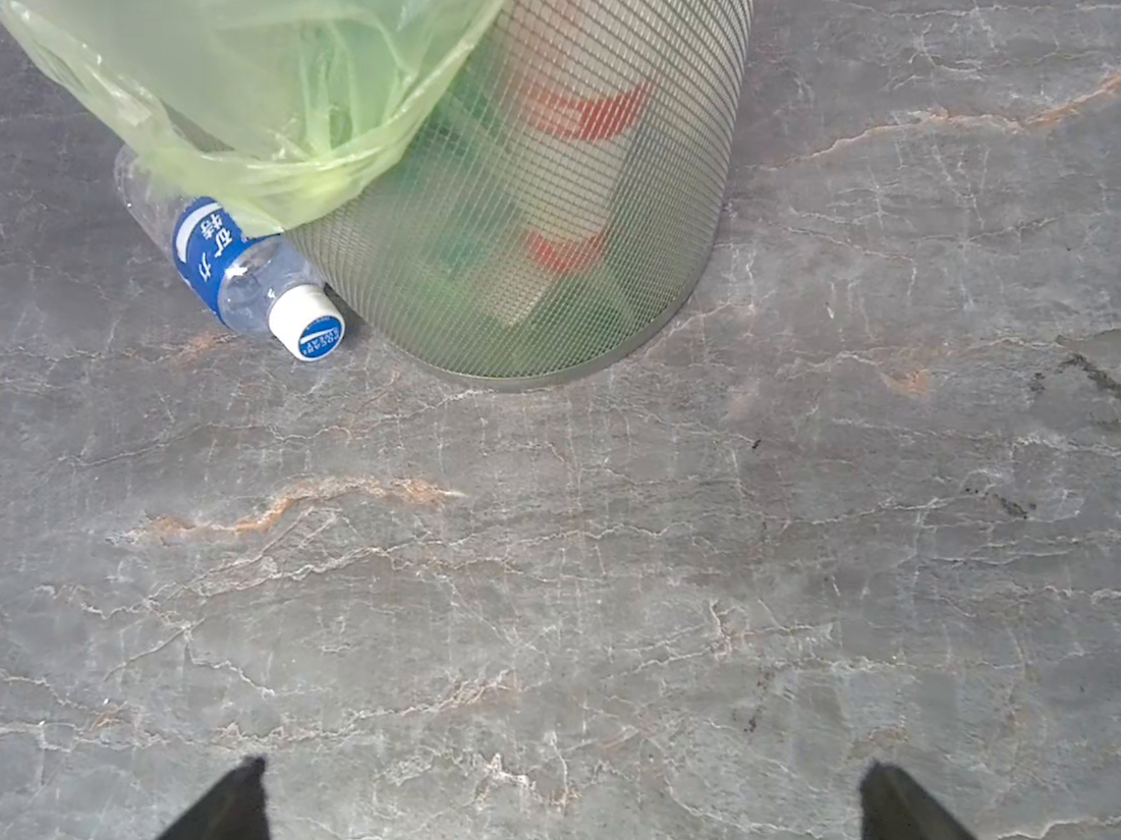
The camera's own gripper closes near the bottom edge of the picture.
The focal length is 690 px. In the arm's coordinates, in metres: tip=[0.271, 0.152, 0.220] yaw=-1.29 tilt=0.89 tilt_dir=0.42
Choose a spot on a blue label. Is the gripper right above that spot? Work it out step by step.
Blue label: pixel (324, 333)
Spot straight below the gripper: (654, 771)
Gap right in the image ~ -0.157 m
Gap up in the image ~ 0.187 m
Image right, in the arm's axes = (cos(yaw), sin(yaw)) = (cos(-1.29), sin(-1.29)) = (0.277, -0.961)
Image up, in the arm's axes = (-sin(yaw), cos(yaw)) = (0.961, 0.277)
Move = gap right * image right + gap up * image up = -0.157 * (0.277, -0.961) + 0.187 * (0.961, 0.277) = (0.136, 0.203) m
Target = tip + move = (0.271, 0.152) + (0.136, 0.203) = (0.407, 0.355) m
Length of the move = sqrt(0.136**2 + 0.203**2) = 0.244 m
Lined up (within 0.02 m)? 0.244 >= 0.02, so no
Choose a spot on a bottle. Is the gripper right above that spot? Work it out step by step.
Bottle: pixel (257, 282)
Spot straight below the gripper: (654, 771)
Gap right in the image ~ -0.186 m
Gap up in the image ~ 0.204 m
Image right, in the arm's axes = (cos(yaw), sin(yaw)) = (cos(-1.29), sin(-1.29)) = (0.277, -0.961)
Image up, in the arm's axes = (-sin(yaw), cos(yaw)) = (0.961, 0.277)
Move = gap right * image right + gap up * image up = -0.186 * (0.277, -0.961) + 0.204 * (0.961, 0.277) = (0.145, 0.235) m
Target = tip + move = (0.271, 0.152) + (0.145, 0.235) = (0.416, 0.387) m
Length of the move = sqrt(0.145**2 + 0.235**2) = 0.276 m
Lined up (within 0.02 m)? 0.276 >= 0.02, so no
